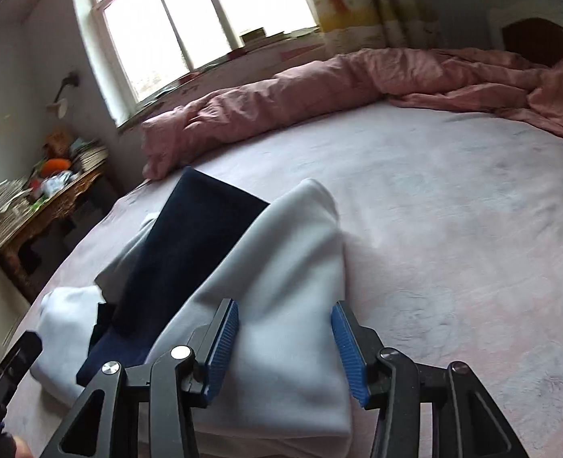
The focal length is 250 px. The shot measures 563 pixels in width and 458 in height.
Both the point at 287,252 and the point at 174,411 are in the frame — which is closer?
the point at 174,411

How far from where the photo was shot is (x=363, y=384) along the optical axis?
67 mm

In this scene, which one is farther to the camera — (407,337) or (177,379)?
(407,337)

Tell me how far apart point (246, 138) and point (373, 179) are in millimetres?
621

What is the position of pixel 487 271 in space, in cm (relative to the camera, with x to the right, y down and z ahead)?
(16.6, 3.1, 14.6)

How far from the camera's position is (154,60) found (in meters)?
1.072

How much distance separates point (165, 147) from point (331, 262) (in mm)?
832

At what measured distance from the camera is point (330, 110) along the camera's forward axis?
758 mm

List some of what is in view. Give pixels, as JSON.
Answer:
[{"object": "navy panel", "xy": [187, 245]}]

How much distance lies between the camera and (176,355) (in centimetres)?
7.2

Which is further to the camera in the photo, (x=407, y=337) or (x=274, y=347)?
(x=407, y=337)

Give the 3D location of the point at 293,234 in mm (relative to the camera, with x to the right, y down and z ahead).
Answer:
(8, 3, 162)

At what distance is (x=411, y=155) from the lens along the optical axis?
347mm

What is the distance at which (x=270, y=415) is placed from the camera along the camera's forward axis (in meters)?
0.079

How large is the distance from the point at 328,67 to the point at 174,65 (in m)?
0.926

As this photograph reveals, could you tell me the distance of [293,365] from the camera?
95mm

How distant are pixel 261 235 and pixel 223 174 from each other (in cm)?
46.1

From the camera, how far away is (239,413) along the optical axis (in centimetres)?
8.0
